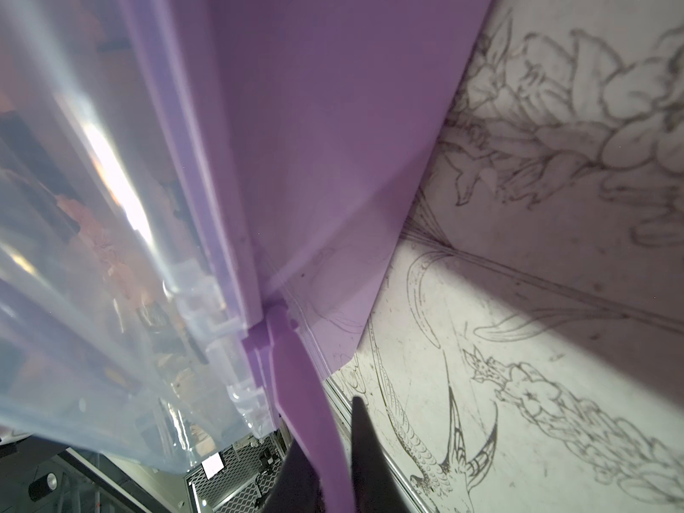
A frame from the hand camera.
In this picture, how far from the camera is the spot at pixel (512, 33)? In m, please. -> Maybe 0.067 m.
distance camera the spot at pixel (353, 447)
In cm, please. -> Roughly 7.5 cm.
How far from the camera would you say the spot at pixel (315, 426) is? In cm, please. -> Maybe 7.1 cm.
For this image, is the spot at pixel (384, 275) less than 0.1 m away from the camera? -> No
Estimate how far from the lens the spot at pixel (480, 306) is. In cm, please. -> That's 10.5 cm.
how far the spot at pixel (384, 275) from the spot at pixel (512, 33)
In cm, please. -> That's roughly 9.6 cm.
